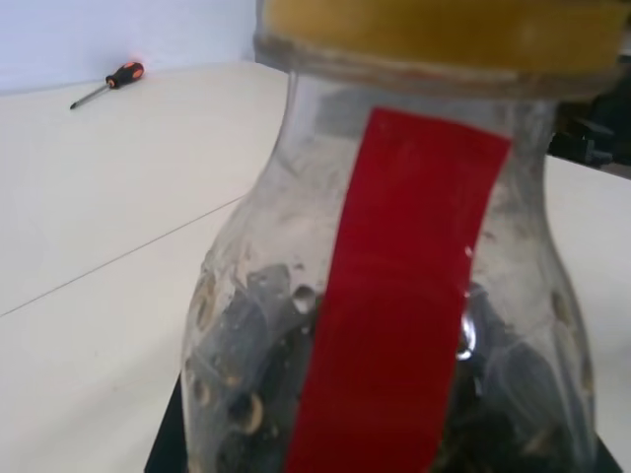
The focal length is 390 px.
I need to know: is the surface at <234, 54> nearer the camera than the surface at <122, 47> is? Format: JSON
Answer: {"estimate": false}
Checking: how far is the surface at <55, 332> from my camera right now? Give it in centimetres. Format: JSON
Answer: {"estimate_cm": 23.3}
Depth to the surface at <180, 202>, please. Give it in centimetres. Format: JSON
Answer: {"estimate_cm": 36.6}
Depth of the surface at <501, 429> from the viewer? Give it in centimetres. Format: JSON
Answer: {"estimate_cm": 6.1}
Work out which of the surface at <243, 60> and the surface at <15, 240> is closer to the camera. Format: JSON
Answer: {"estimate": "surface at <15, 240>"}
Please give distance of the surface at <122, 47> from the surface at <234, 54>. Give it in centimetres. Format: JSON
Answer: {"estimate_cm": 27.5}
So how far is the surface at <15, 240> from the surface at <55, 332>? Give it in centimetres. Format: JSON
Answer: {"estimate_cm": 10.8}
